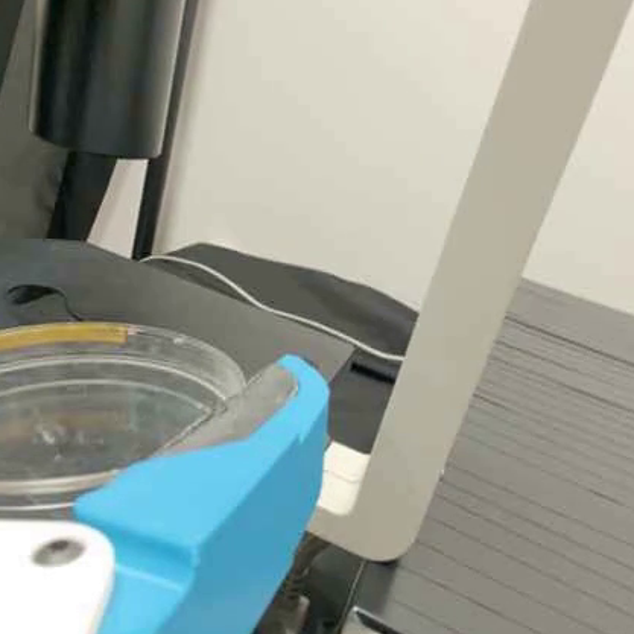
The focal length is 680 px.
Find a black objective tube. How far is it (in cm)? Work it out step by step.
Position in the image: (110, 8)
Edges: (35, 43), (175, 53)
Apparent size = √((175 - 35)² + (53 - 43)²) = 140 px
True size ≈ 4.2 cm
Depth = focal length × true size / apparent size = 680 × 4.2 / 140 = 20.4 cm
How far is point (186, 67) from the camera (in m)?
0.883
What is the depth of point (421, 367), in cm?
19.8
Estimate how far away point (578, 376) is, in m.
0.444
